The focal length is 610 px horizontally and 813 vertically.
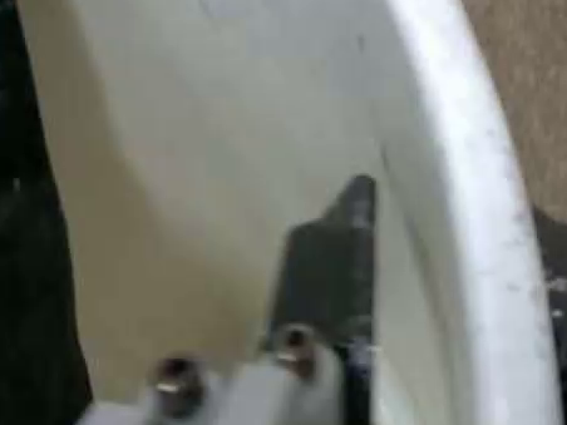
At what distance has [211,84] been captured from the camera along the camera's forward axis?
0.185m

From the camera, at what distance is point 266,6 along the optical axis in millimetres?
152

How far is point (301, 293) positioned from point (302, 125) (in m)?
0.074

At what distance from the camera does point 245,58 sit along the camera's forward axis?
17.0cm

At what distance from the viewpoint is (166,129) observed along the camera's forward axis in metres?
0.202

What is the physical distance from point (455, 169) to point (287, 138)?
0.282 ft

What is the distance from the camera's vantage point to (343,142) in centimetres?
15.1

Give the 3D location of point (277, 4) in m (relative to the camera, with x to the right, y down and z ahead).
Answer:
(-0.001, -0.037, 0.148)

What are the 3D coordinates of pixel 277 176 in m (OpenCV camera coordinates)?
(-0.001, -0.008, 0.183)

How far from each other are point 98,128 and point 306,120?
7.7 cm

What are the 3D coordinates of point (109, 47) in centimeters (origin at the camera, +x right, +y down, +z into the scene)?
(-5.1, -3.7, 19.2)

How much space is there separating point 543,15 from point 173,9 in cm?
32.2

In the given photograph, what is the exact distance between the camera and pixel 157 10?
0.180 meters

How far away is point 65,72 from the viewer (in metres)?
0.195

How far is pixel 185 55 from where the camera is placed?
0.605ft

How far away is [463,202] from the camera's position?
0.088 meters
